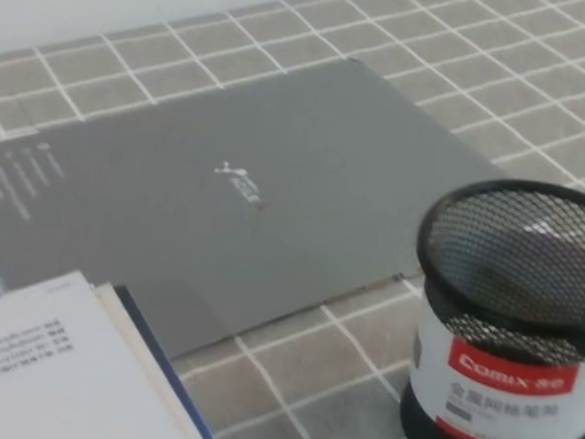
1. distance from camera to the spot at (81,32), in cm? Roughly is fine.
70
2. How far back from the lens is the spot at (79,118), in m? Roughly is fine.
0.62
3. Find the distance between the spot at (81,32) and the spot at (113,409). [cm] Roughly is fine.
41
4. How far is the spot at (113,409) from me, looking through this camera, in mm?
360
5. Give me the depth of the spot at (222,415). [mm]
427
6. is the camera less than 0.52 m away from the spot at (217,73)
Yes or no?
no
